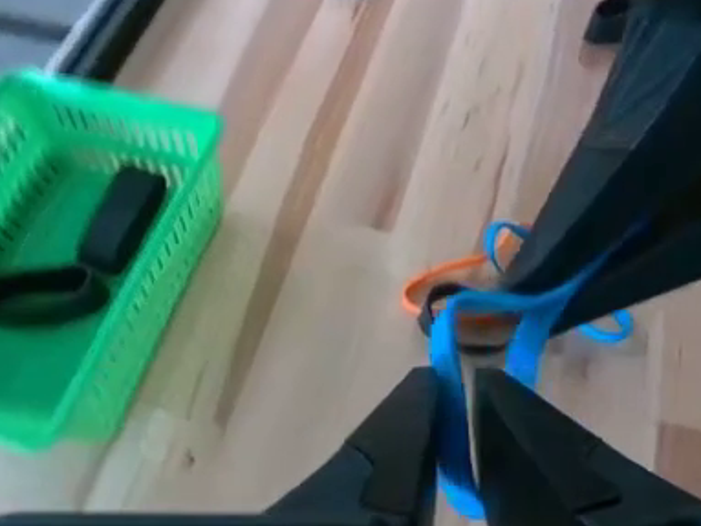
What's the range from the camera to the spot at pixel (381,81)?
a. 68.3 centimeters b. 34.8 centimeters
b
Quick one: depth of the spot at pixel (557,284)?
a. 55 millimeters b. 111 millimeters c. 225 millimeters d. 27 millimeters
b
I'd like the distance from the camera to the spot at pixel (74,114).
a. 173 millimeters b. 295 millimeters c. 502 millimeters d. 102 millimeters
b
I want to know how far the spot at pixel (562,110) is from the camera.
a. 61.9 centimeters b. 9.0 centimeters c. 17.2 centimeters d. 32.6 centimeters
d
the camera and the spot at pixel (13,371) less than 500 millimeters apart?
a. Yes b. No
a
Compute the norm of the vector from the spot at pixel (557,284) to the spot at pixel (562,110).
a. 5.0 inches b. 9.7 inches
b
